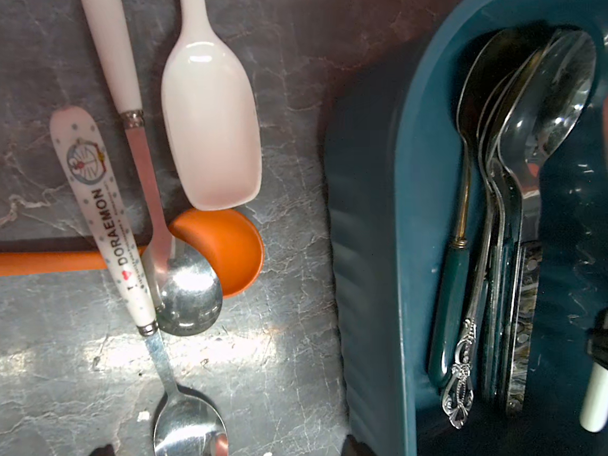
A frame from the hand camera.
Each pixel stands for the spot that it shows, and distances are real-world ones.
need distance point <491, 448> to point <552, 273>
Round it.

Looks like 4 in.

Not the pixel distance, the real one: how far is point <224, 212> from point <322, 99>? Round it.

About 3 in.

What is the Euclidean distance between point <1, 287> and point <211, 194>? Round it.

The distance is about 4 in.

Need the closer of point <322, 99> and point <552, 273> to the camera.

That would be point <322, 99>.

